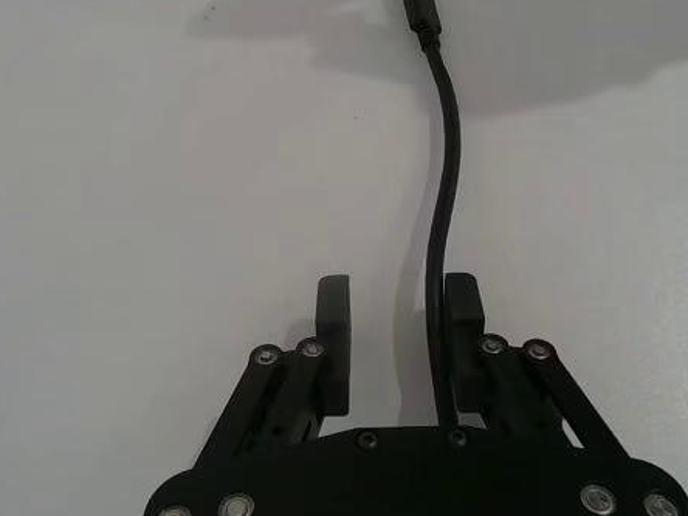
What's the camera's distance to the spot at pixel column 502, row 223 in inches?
7.8 inches
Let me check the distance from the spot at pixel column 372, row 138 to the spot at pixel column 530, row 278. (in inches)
3.0 inches
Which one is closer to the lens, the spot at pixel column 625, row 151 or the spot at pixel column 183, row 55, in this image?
the spot at pixel column 625, row 151
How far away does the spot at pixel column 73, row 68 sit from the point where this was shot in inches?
10.1 inches
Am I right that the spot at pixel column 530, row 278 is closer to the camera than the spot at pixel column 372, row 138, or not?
yes
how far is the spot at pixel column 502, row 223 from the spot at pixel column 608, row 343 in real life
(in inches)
2.0 inches
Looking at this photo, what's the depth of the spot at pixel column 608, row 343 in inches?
7.0 inches
